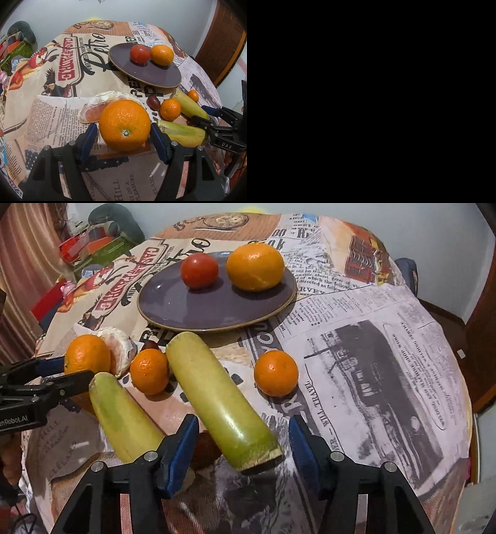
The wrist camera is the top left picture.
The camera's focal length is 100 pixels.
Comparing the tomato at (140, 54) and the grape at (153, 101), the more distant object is the tomato.
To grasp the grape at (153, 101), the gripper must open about 1.2 in.
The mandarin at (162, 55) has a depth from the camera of 8.1 in.
